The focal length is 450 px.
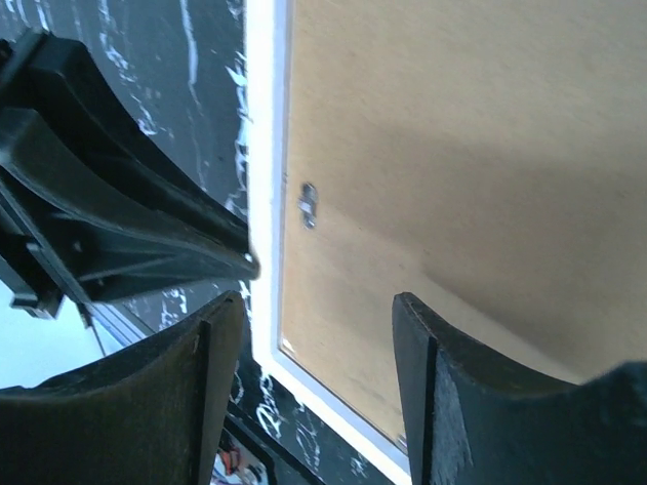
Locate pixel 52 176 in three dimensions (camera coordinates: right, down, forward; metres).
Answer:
(-0.092, -0.022, 0.153)

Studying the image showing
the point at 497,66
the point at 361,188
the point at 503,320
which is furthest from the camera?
the point at 361,188

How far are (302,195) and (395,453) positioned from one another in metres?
0.132

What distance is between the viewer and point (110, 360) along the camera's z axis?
0.088 m

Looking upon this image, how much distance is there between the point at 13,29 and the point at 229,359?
1.389 feet

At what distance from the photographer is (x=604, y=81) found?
0.103 meters

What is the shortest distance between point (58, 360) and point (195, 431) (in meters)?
0.673

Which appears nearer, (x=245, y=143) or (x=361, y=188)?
(x=361, y=188)

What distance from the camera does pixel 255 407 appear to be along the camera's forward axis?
354 mm

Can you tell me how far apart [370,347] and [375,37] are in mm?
128

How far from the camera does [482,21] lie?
118 mm

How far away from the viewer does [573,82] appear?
0.108 metres

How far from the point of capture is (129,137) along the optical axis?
187 mm

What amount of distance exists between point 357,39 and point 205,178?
14.8cm

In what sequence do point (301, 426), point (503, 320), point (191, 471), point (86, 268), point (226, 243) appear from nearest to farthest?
point (191, 471) < point (503, 320) < point (86, 268) < point (226, 243) < point (301, 426)

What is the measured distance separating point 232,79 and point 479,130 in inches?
5.14

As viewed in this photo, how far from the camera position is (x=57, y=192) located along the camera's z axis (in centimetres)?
15.5

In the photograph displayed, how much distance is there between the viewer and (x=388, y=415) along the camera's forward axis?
212 mm

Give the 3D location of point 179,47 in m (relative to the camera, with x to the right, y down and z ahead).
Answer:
(-0.075, -0.101, 0.234)

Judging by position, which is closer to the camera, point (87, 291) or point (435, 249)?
point (435, 249)

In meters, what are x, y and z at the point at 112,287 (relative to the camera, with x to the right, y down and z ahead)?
(-0.101, 0.022, 0.216)

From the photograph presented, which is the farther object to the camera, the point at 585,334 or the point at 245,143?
the point at 245,143

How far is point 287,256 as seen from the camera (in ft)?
0.718
